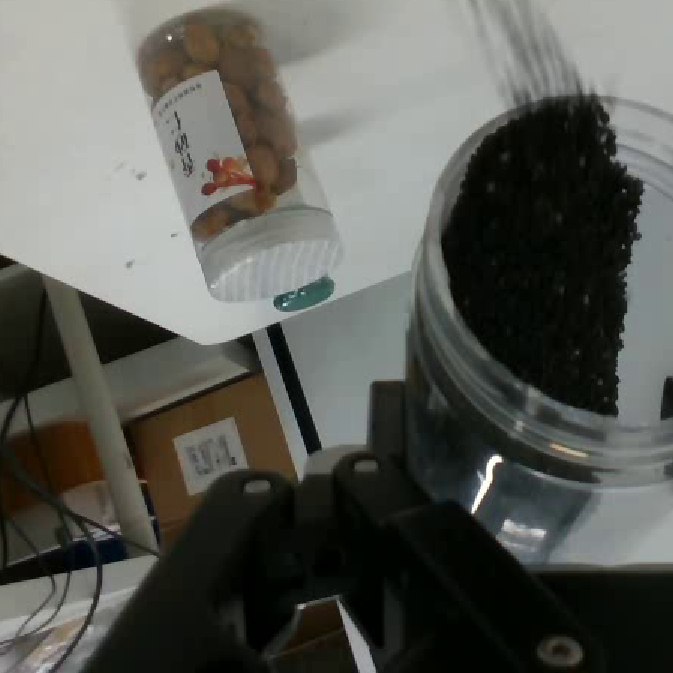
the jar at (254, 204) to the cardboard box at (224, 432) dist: 1122 millimetres
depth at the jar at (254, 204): 392 millimetres
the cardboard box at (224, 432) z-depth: 1465 millimetres
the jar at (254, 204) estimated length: 134 millimetres
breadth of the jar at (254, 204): 60 millimetres
